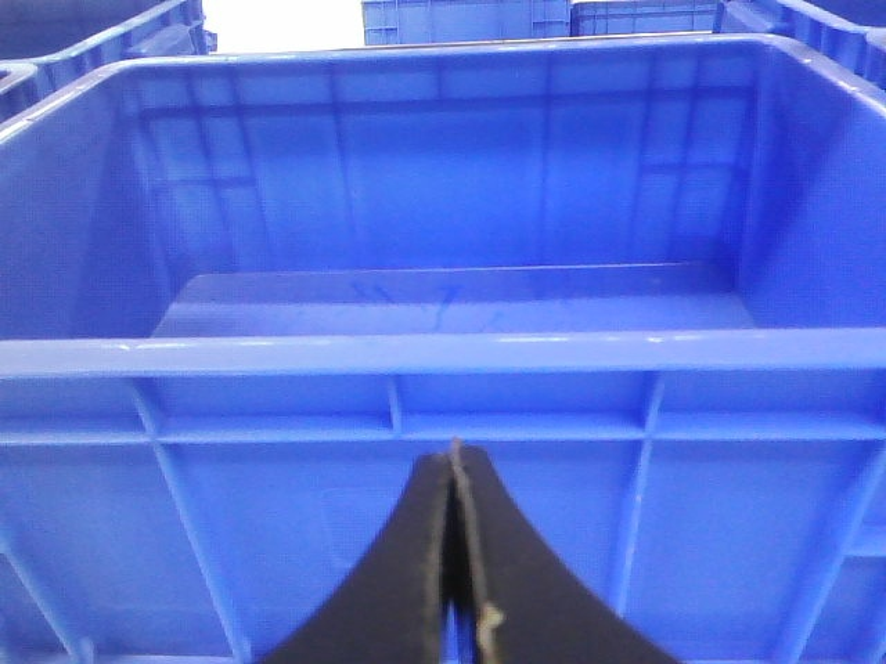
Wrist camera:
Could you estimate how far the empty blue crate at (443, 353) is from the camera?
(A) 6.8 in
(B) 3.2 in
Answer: (A)
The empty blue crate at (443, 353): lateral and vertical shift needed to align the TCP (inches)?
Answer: 0.1 in left; 0.0 in up
